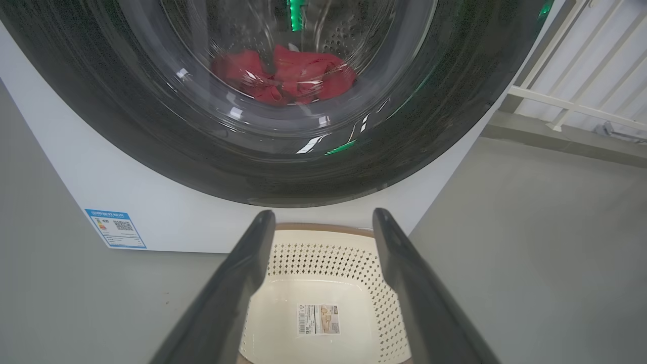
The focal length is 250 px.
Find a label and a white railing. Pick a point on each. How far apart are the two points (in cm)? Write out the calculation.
Label: pixel (317, 316), depth ≈ 49.3 cm
White railing: pixel (573, 89), depth ≈ 123.4 cm
Difference across the image ≈ 155.7 cm
Depth difference = 123.4 - 49.3 = 74.1 cm
Straight-line distance = √(difference across the image² + depth difference²) = √(155.7² + 74.1²) = 172.4 cm
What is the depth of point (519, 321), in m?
0.596
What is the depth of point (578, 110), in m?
1.283
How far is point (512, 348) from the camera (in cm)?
54.2
